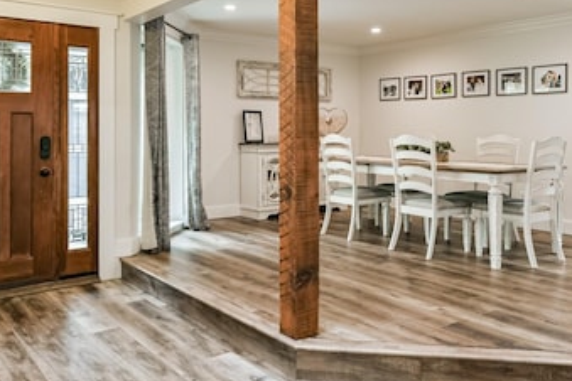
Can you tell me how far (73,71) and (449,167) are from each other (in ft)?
10.1

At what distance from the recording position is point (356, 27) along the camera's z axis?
6159mm

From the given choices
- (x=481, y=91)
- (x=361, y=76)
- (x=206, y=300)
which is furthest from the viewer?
(x=361, y=76)

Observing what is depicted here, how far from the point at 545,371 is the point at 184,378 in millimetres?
1688

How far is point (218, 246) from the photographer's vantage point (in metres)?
5.12

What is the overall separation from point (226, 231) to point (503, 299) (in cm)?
302

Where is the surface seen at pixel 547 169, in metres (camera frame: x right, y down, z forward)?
(2.02, -0.17, 4.30)

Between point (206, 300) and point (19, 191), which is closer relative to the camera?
point (206, 300)

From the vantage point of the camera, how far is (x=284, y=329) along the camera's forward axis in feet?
9.64

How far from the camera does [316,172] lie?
2.87 metres

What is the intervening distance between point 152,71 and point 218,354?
2632mm

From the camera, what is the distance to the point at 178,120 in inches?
233

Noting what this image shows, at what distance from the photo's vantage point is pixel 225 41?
6572 millimetres

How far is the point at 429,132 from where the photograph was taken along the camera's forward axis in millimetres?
6923

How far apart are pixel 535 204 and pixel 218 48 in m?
3.92

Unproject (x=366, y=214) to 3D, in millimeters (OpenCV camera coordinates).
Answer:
(951, 270, 6629)

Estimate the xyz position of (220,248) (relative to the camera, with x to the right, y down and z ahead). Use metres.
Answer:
(-0.57, 0.50, 5.05)

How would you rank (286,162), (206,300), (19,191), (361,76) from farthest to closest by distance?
(361,76) → (19,191) → (206,300) → (286,162)

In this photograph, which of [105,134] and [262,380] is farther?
[105,134]

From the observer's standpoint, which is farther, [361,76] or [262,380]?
[361,76]

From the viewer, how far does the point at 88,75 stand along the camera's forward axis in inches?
174

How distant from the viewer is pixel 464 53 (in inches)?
250

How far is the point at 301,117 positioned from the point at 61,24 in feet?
8.26
